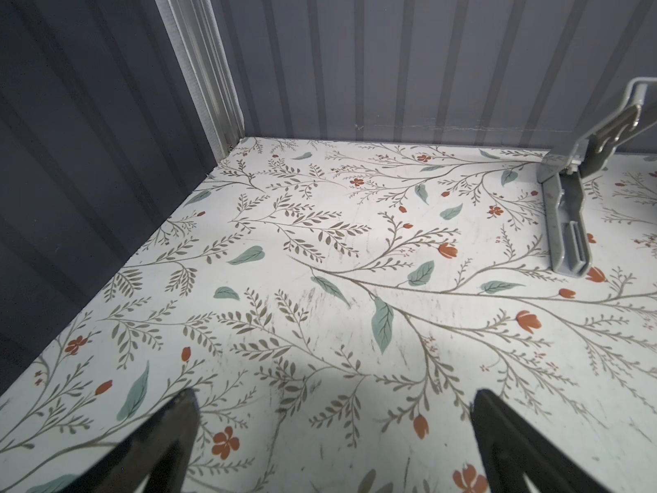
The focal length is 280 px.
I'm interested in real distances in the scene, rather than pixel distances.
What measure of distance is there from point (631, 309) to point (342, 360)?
7.79 inches

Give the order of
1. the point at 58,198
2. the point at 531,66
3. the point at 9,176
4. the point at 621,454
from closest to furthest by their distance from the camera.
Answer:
the point at 621,454 < the point at 9,176 < the point at 58,198 < the point at 531,66

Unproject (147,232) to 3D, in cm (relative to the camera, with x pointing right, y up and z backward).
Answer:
(-21.7, 1.6, -34.0)

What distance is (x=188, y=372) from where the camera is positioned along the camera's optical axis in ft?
0.598

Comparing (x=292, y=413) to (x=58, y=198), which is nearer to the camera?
(x=292, y=413)

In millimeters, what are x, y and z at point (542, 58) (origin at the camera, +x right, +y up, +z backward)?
(239, 196, -300)

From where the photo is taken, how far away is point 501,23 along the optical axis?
0.949 feet

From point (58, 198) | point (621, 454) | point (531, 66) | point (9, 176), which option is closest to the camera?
point (621, 454)

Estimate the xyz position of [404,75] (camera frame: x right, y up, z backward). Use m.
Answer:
(0.096, 0.201, -0.343)

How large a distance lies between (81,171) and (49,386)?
0.180 meters

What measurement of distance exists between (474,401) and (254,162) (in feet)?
1.114

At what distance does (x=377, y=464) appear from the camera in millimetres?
140

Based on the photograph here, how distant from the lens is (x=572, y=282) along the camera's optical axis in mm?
198

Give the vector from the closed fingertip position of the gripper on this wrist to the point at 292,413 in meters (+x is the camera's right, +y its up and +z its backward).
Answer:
(-0.024, -0.039, -0.064)

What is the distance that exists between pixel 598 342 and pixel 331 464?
17.7 cm

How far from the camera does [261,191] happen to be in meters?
0.314

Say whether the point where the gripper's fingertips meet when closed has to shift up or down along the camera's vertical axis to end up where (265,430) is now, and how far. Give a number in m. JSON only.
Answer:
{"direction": "down", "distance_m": 0.046}

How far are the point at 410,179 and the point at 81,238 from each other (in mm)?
335

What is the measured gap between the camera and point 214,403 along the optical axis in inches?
6.62

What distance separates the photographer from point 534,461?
65 mm

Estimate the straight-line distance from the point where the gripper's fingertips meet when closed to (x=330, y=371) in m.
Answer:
0.081

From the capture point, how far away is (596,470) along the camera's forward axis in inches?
5.06

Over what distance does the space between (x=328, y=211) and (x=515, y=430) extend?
0.227 m

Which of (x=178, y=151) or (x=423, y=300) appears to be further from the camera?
(x=178, y=151)

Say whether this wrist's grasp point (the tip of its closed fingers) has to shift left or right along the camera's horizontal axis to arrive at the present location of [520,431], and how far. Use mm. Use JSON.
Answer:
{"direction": "right", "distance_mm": 48}

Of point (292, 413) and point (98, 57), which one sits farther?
point (98, 57)

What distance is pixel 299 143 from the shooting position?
1.262 feet
